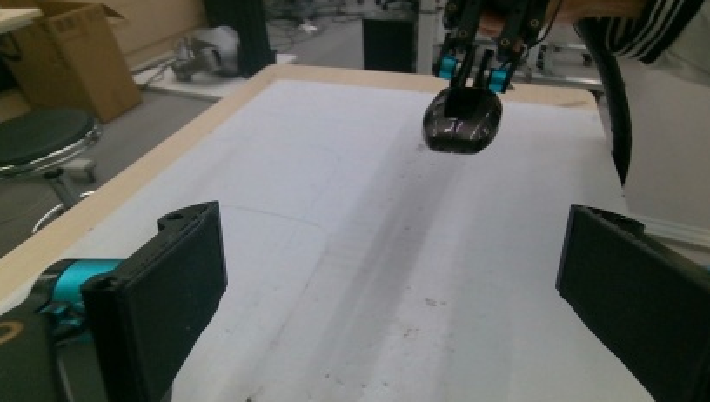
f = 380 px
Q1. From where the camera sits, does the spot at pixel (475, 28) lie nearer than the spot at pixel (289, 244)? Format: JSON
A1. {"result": true}

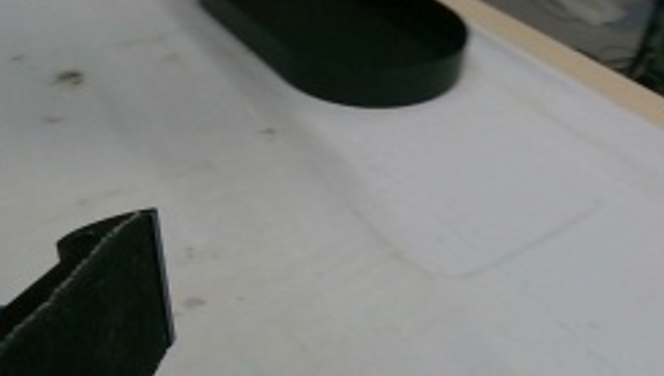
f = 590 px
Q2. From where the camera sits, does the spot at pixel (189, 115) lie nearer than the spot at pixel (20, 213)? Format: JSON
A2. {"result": false}

